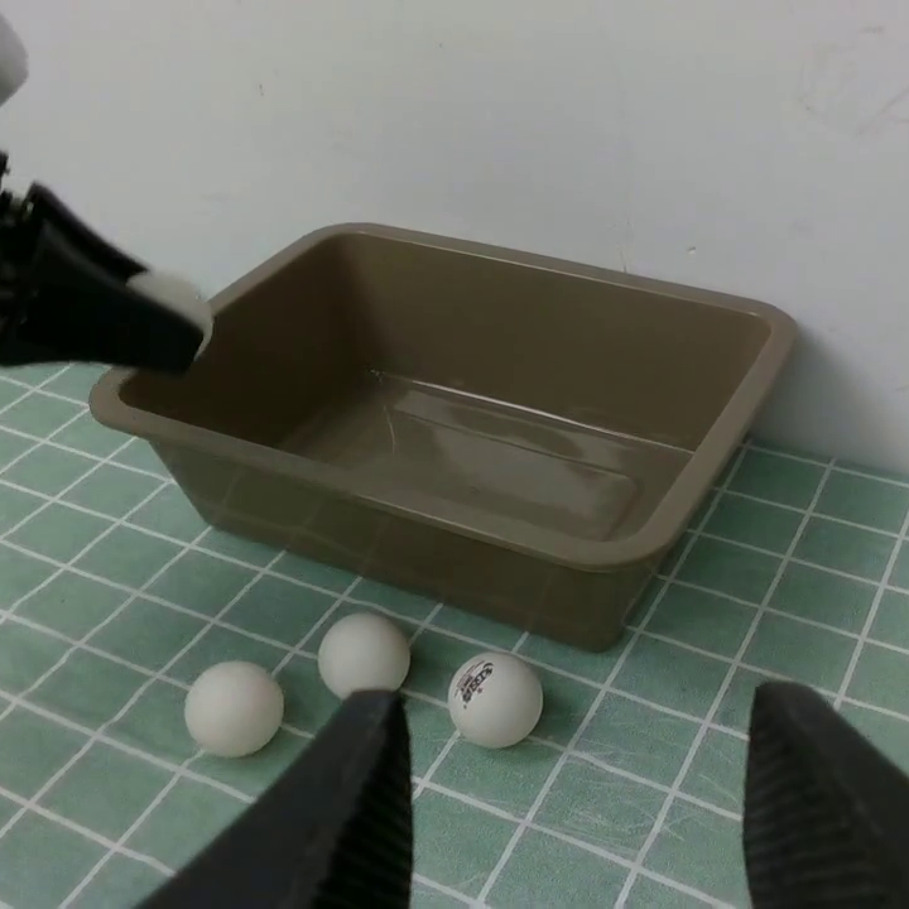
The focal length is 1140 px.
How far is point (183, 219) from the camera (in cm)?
77.6
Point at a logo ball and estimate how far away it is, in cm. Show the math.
Pixel: (495, 698)
Edge pixels: (446, 700), (543, 700)
Span in pixels = 543 - 446 = 97 px
Real span: about 4.1 cm
Depth = focal length * real span / span in pixels = 1140 * 4.1 / 97 = 48.2 cm
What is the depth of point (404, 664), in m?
0.515
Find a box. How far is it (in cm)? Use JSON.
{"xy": [463, 523], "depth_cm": 48.2}
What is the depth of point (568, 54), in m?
0.579
